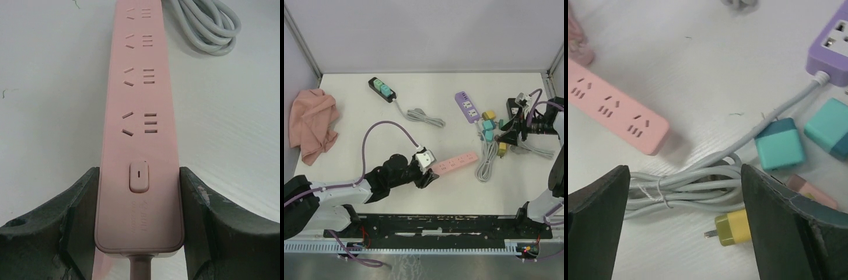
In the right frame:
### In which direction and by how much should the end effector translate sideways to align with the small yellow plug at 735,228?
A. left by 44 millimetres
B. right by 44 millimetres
B.

